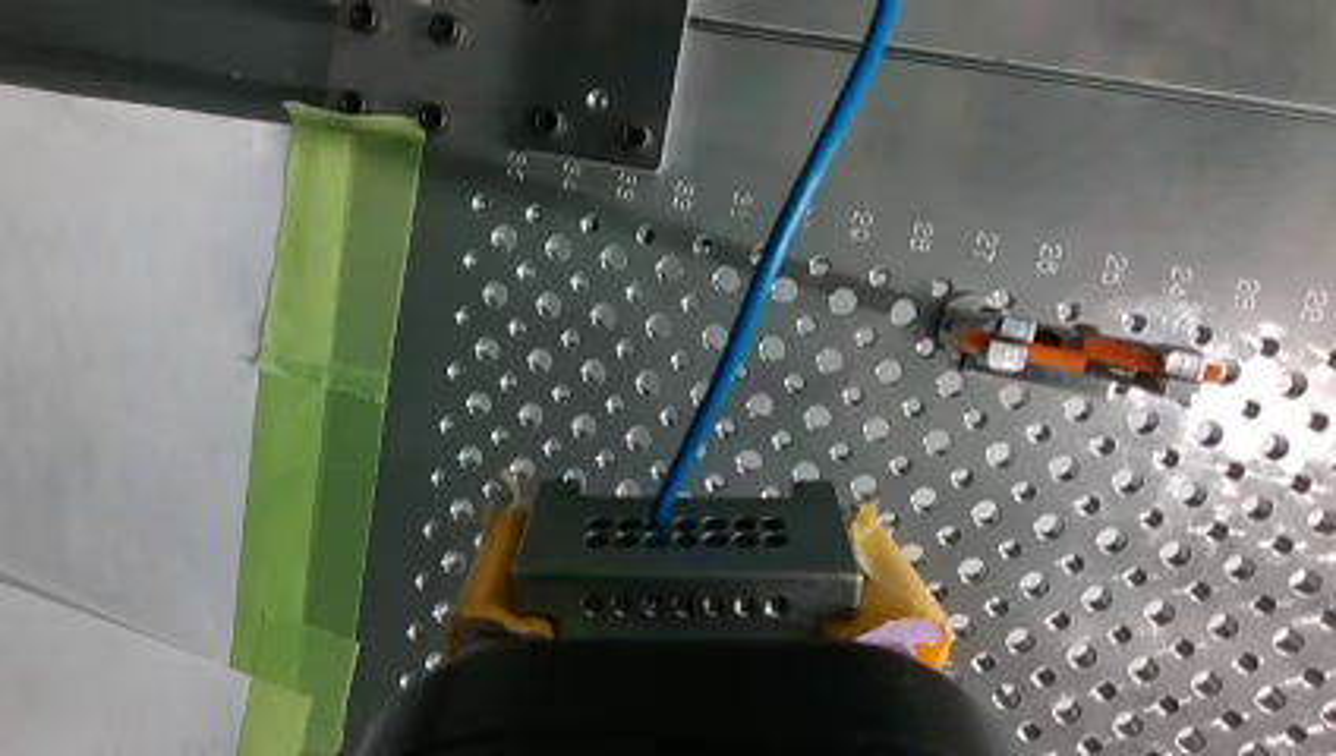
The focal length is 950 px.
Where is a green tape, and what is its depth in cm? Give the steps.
Location: (354, 162)
Edge pixels: (291, 687), (358, 118)
Size in pixels = √((358 − 291)² + (687 − 118)²) = 573 px
Real size ≈ 21.6 cm
Distance from the camera = focal length × real size / size in pixels = 950 × 21.6 / 573 = 35.8 cm
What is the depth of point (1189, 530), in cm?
30.7
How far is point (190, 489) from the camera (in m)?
0.367
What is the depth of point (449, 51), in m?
0.328
